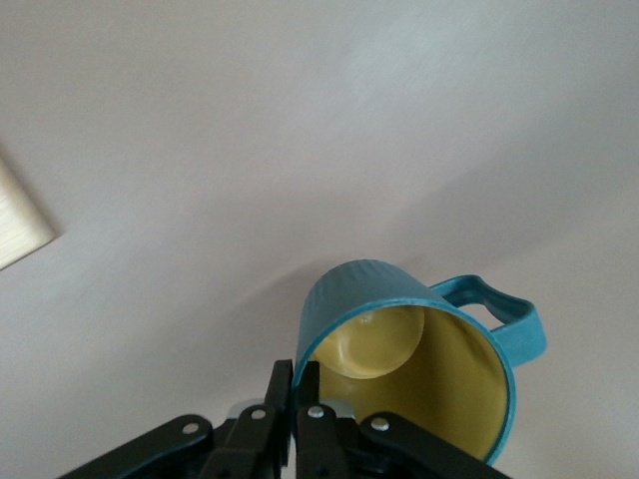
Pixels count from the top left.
Q1. how far away is the loop handle located at [505, 311] from the point at [580, 427]
A1. about 29.8 cm

Q2. The loop handle located at [505, 311] or the point at [45, 241], which one's closer?
A2. the loop handle located at [505, 311]

Q3. Not the pixel distance, the real one: how far is the point at [56, 442] from the point at [138, 228]?
A3. about 22.6 cm

Q4. How far away from the viewer does the point at [344, 49] sit?
A4. about 28.6 cm

Q5. camera to the point at [56, 442] distance pls
A5. about 35.7 cm

